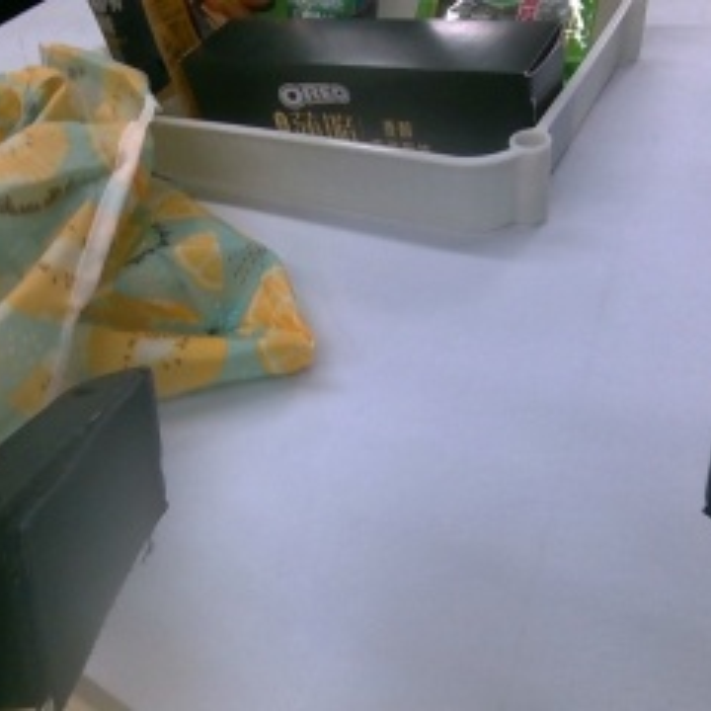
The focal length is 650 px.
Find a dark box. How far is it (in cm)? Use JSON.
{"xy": [425, 84], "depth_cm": 27.2}
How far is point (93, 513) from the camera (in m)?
0.074
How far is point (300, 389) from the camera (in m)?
0.232
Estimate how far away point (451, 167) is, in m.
0.251
